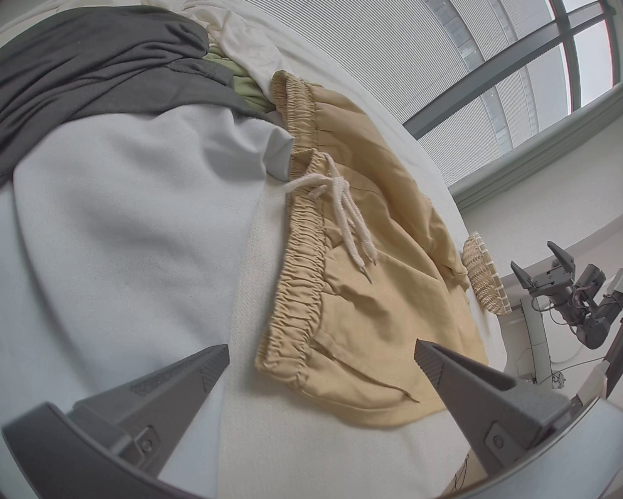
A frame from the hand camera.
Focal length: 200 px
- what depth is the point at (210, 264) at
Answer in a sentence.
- The depth is 9.1 cm.
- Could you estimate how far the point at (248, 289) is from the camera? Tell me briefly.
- Estimated at 11.0 cm.
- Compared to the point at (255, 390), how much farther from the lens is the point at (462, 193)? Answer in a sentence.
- I'd say 136.3 cm.
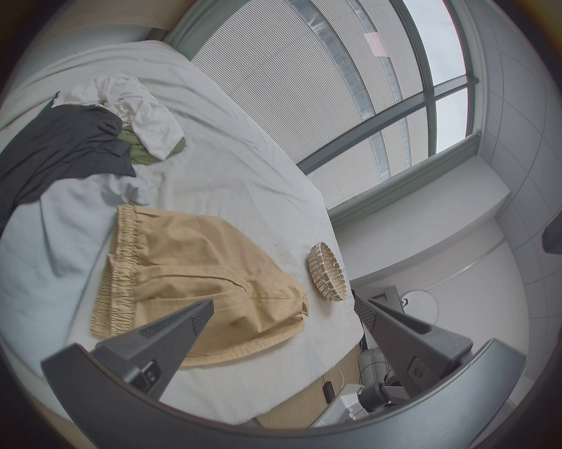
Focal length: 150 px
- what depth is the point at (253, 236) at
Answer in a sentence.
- The depth is 43.6 cm.
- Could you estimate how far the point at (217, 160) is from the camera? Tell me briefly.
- Estimated at 44.3 cm.
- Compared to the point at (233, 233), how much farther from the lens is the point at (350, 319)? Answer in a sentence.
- I'd say 44.6 cm.
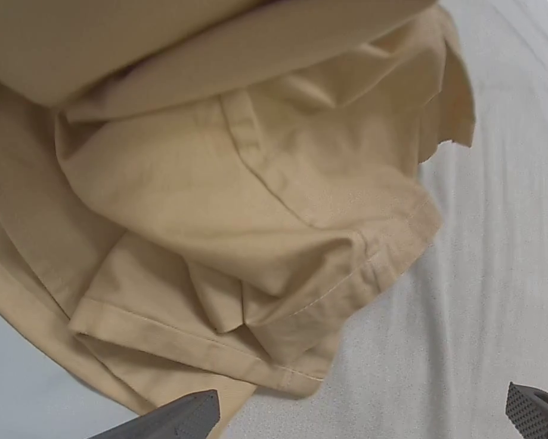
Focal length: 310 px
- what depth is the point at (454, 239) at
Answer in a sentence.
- The depth is 21.2 cm.
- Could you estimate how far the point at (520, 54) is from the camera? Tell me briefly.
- Estimated at 34.7 cm.
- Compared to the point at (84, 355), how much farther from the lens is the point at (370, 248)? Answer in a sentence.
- I'd say 3.3 cm.
